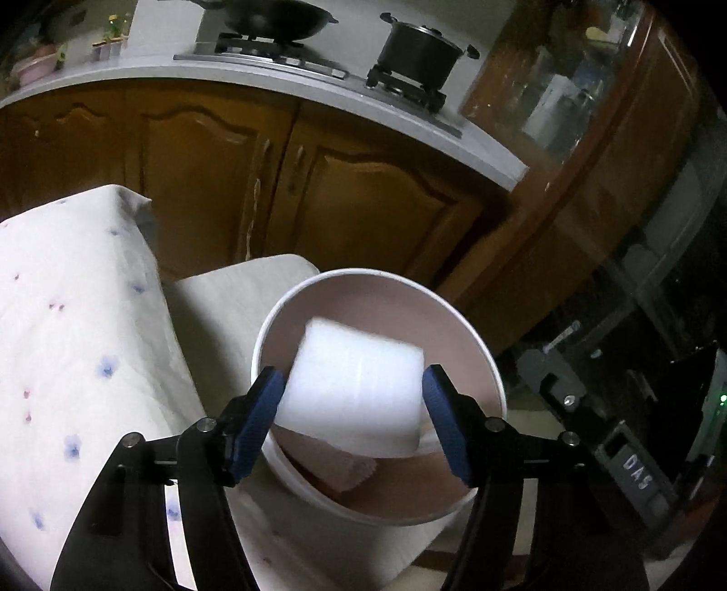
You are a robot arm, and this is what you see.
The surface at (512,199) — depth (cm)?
54.9 centimetres.
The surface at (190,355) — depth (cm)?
36.0 centimetres.
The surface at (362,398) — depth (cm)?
11.5 centimetres.
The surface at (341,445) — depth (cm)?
10.5 centimetres.
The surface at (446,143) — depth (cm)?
44.9 centimetres.
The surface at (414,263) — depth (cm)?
70.7 centimetres.
